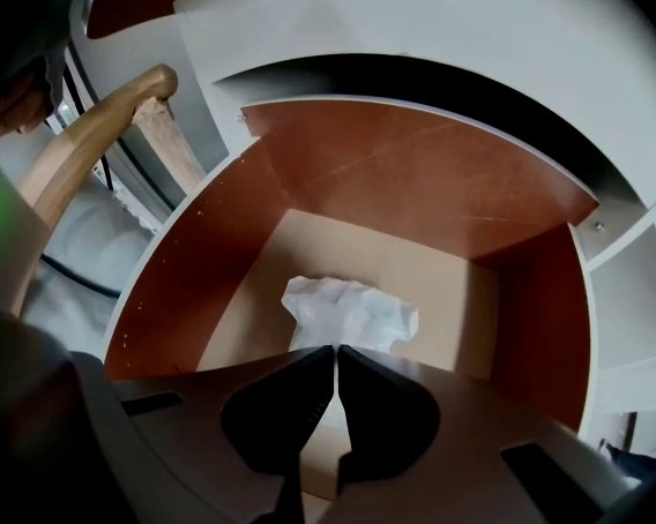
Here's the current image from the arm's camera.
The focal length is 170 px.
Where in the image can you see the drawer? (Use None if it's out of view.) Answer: [426, 186]
